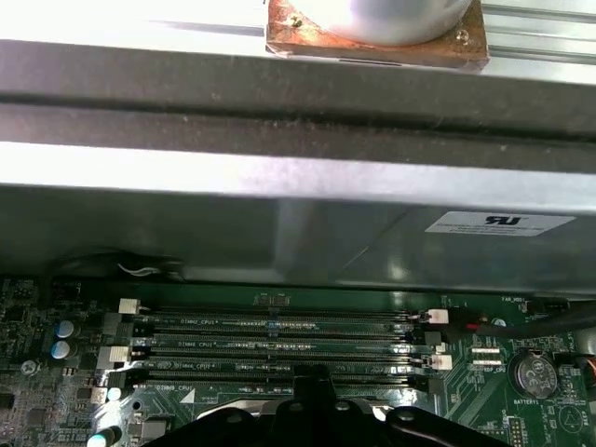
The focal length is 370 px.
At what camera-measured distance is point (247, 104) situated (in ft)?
0.145

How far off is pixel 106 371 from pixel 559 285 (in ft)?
0.707

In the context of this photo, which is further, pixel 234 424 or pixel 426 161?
pixel 234 424

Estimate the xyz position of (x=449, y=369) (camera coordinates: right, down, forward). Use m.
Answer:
(0.068, 0.064, 0.165)

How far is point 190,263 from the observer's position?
0.165m

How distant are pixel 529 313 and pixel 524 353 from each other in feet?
0.074

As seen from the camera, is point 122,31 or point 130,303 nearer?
point 130,303

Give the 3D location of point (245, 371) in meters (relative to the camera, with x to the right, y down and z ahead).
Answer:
(-0.025, 0.068, 0.174)

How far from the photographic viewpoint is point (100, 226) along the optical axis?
11.5 centimetres

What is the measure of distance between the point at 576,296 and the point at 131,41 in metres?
0.310

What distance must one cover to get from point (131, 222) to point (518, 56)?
11.54 inches

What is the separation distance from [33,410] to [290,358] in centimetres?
11.6

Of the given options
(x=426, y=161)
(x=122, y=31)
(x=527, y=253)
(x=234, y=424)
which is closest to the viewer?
(x=426, y=161)

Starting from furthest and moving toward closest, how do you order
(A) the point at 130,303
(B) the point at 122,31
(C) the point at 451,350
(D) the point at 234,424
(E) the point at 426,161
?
1. (B) the point at 122,31
2. (C) the point at 451,350
3. (A) the point at 130,303
4. (D) the point at 234,424
5. (E) the point at 426,161

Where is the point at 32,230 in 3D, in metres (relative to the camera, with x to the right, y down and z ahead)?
(-0.086, 0.001, 0.117)

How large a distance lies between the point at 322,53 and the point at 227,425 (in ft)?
0.768

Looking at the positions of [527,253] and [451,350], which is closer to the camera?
[527,253]

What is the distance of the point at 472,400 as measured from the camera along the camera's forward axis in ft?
0.589

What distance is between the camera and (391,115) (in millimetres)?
46

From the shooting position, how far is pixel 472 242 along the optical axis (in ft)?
0.352

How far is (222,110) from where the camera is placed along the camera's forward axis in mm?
44

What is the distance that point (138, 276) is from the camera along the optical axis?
17.3 centimetres

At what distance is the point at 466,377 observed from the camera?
0.599ft
